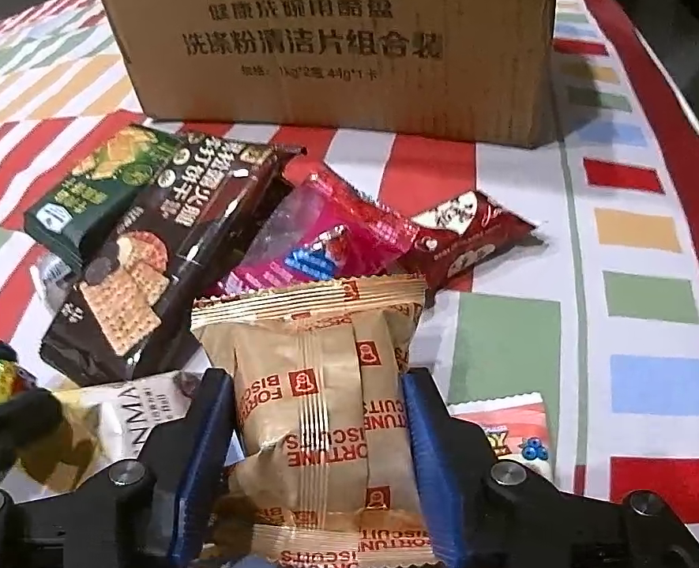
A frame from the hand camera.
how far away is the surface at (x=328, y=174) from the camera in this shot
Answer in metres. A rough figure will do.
0.18 m

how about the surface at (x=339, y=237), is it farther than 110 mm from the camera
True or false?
true

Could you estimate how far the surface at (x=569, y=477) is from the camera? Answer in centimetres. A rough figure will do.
13 cm

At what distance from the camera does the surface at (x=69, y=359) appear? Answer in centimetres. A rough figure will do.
16 cm

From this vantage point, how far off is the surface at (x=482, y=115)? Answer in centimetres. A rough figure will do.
21 cm

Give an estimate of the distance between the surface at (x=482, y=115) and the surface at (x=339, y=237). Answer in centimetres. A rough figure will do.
11 cm

